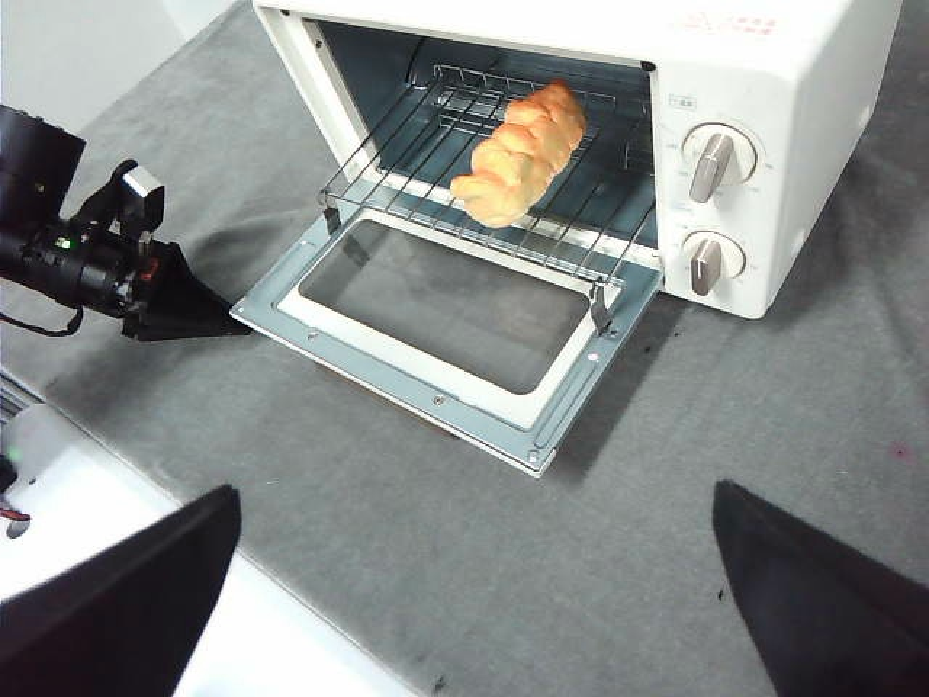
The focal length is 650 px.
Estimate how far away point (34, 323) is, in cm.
63.1
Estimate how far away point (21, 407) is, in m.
0.570
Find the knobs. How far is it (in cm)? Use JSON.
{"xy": [707, 159], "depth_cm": 31.5}
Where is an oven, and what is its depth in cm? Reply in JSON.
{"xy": [784, 131], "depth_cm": 29.8}
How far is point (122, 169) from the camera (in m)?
0.471
